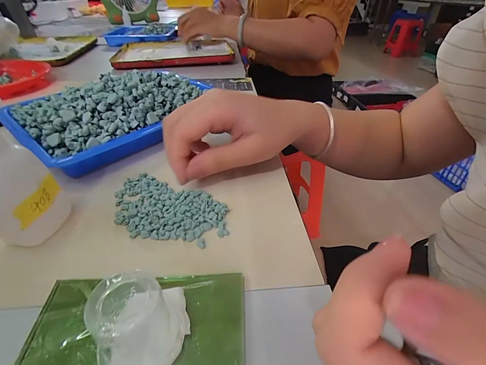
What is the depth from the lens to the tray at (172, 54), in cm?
57.8
